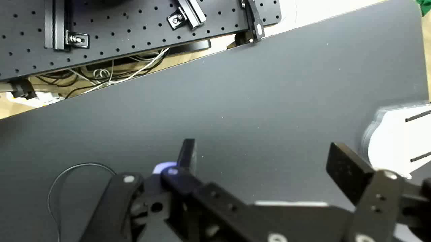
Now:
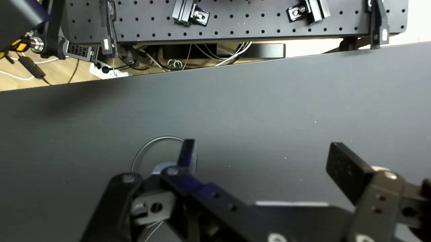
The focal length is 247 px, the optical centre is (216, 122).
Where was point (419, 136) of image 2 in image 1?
[314, 110]
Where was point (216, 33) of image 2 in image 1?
[101, 53]
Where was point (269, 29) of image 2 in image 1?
[154, 40]
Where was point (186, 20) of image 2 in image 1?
[61, 47]
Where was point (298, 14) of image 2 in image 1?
[178, 22]
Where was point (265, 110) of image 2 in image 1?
[173, 117]
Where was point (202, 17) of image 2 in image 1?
[82, 40]
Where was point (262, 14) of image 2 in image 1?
[144, 27]
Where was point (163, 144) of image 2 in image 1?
[78, 172]
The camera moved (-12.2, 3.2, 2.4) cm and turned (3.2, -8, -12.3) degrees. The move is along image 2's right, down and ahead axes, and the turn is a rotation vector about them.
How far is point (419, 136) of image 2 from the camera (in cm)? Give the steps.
Same point in image 1: (314, 110)
Lens distortion: small
Without the rotation = (314, 110) rotated by (-3.2, 8, 12.3) degrees = (355, 150)
Disparity in x = 355 - 419 = -64 px
Pixels from centre = 355 - 216 = 139 px
Depth = (focal length * move right - pixels from centre * move ahead) / disparity = (247 * (-12.2) - 139 * 2.4) / (-64) = (-3013.4 - 333.6) / (-64) = -3347 / (-64) = 52.3 cm
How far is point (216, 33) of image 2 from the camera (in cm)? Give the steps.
Same point in image 1: (101, 53)
Lens distortion: small
Without the rotation = (101, 53) rotated by (-3.2, 8, 12.3) degrees = (156, 53)
Disparity in x = 156 - 216 = -60 px
Pixels from centre = 156 - 216 = -60 px
Depth = (focal length * move right - pixels from centre * move ahead) / disparity = (247 * (-12.2) - (-60) * 2.4) / (-60) = (-3013.4 - (-144)) / (-60) = -2869.4 / (-60) = 47.8 cm
